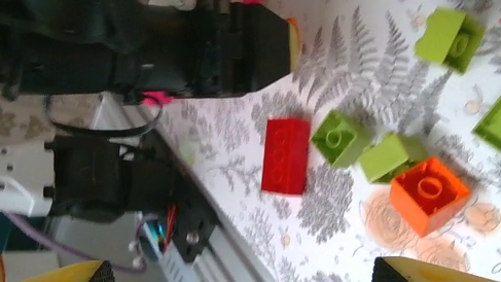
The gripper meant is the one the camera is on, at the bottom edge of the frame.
wrist cam: the light green lego at pixel (450, 41) above or below the jaws' center line, how far
up: 1.8 cm
side-to-side offset of the small green brick at pixel (397, 152) from fingertips
right: 9.6 cm
How far sideways must you move the gripper to be aligned with the light green lego at pixel (450, 41)?
right: 12.1 cm
Tell me the along-axis distance from the gripper's tips to the small green brick at pixel (397, 152).
14.4 cm
